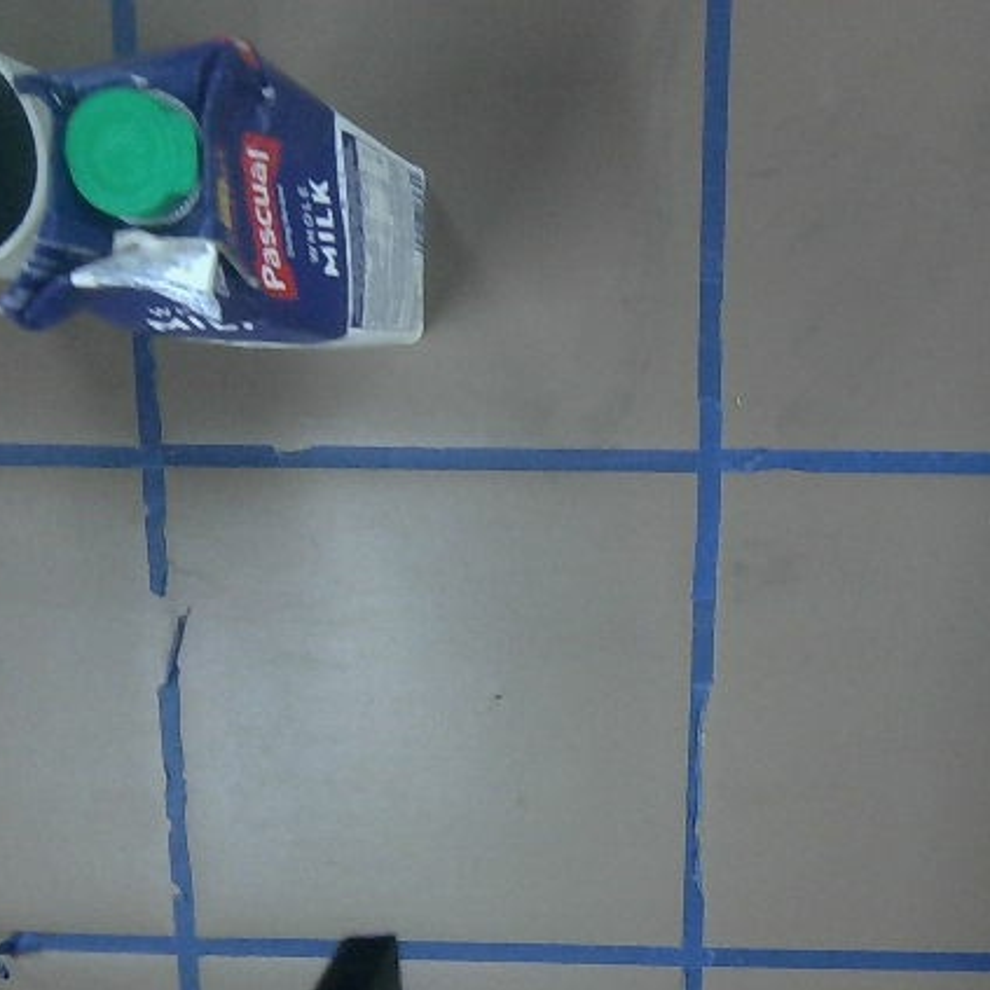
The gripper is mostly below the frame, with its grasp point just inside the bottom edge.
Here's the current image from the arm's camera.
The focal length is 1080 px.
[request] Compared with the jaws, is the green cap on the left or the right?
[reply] Left.
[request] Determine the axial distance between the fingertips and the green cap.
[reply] 12.0 cm.
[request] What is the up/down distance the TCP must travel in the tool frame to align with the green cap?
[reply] Up by 15.2 cm.
